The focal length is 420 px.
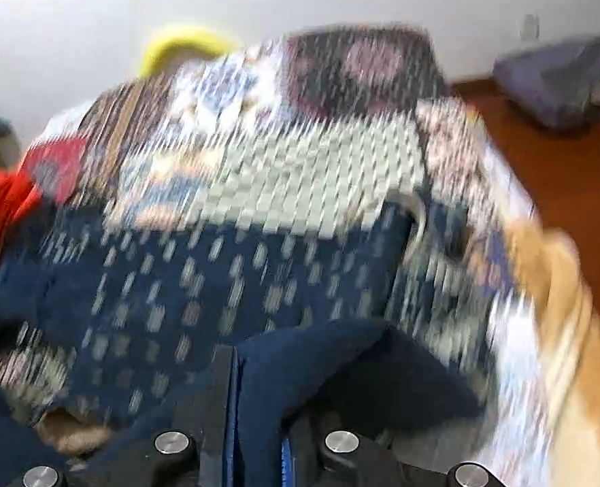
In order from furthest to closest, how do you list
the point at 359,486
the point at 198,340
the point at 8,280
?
the point at 8,280, the point at 198,340, the point at 359,486

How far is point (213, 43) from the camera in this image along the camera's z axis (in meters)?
1.281

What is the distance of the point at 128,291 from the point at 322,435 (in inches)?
12.16

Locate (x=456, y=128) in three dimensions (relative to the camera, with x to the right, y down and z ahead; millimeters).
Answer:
(205, -147, 503)

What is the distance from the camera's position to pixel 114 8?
3.816ft

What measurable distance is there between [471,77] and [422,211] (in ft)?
4.307

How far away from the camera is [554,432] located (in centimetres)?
20.0

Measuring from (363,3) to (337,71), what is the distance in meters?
0.825

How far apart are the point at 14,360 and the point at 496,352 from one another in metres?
0.457

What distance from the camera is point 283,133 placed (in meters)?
0.559

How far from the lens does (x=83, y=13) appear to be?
45.62 inches

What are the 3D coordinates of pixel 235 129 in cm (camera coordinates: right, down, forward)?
(-9.0, -16.4, 58.2)

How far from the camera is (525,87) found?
3.627 feet

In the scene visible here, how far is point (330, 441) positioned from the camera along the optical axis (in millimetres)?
75

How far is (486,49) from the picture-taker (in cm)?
130.7

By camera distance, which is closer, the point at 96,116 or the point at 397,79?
the point at 397,79

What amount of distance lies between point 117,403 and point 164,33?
4.371ft

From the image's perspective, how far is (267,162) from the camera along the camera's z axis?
1.731 feet

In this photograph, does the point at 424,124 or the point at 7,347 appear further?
the point at 424,124

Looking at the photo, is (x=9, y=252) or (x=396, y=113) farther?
(x=396, y=113)

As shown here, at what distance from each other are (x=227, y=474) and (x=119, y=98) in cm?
77.6

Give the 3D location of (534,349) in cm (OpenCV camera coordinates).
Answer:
(15.4, 6.6, 23.7)

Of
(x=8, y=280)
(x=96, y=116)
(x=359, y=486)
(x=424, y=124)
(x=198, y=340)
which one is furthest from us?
(x=96, y=116)
